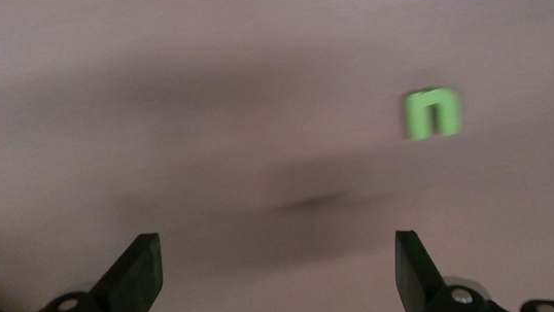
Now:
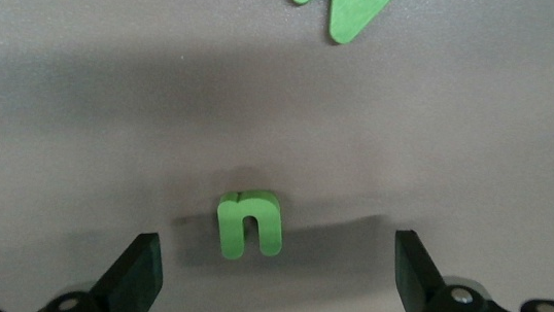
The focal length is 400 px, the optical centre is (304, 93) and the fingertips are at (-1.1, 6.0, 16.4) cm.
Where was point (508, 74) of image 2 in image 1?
out of view
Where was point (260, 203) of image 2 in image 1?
[443, 93]
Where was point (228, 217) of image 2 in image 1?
[418, 106]
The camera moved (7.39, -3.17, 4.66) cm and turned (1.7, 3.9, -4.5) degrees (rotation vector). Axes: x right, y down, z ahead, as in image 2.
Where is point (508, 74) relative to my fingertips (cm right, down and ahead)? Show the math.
In image 1: out of view, so can't triangulate
Depth by eye: about 15.3 cm
Right of the camera = (x - centre x) * depth / focal length = (508 - 304) * 15.3 / 400 = 7.8 cm
Down from the camera = (y - centre y) * depth / focal length = (74 - 93) * 15.3 / 400 = -0.7 cm
From the fingertips = (right, down, depth) - fingertips = (7.8, -0.7, 15.3) - (-1.1, 6.0, 16.4) = (8.9, -6.7, -1.1) cm
Between the fingers? no
